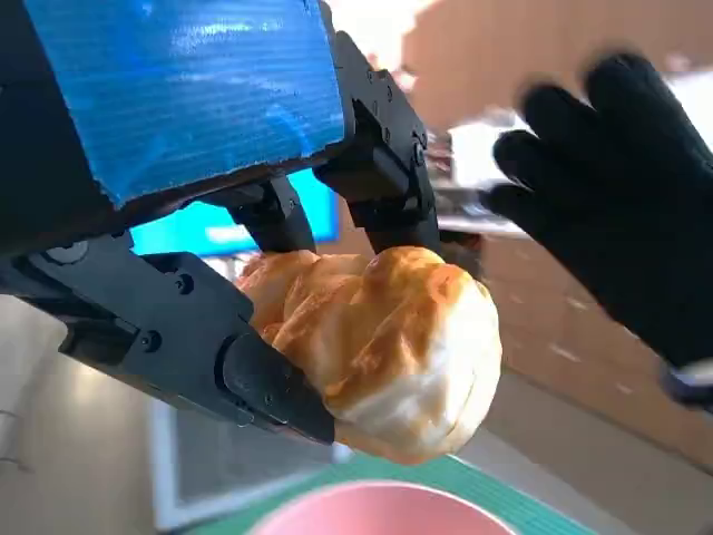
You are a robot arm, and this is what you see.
How far is pixel [360, 489] from where the picture was taken? No need to be exact. Answer: Somewhere near 0.32 meters.
camera to pixel [524, 504] distance pls
No need to be exact. Answer: Looks like 0.46 meters.
Who's closer to the camera, pixel [348, 514] or pixel [582, 125]? Answer: Pixel [582, 125] is closer to the camera.
Distance of pixel [613, 177] from the lens? No need to be exact. Answer: Approximately 0.19 meters.
